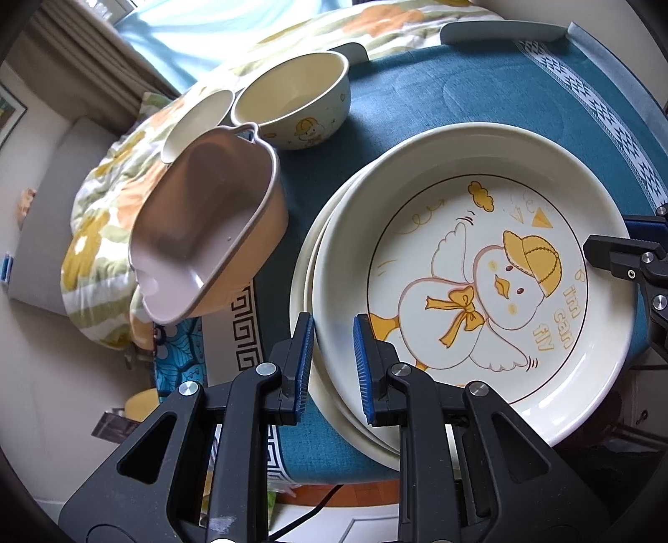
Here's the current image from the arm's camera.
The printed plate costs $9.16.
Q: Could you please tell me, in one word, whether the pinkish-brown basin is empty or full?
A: Empty
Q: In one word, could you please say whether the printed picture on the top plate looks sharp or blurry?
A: Sharp
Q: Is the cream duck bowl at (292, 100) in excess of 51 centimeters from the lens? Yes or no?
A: No
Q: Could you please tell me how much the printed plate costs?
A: The printed plate costs $9.16.
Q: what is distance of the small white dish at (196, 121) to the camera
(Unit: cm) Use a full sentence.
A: Relative to the camera, the small white dish at (196, 121) sits at a depth of 26.2 centimeters.
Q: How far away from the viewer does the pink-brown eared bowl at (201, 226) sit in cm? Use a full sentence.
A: The pink-brown eared bowl at (201, 226) has a depth from the camera of 23.4 centimeters.
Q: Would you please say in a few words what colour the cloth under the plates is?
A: Dark teal blue
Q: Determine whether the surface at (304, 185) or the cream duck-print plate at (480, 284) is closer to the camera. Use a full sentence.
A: Between the surface at (304, 185) and the cream duck-print plate at (480, 284), the lens is nearest to the cream duck-print plate at (480, 284).
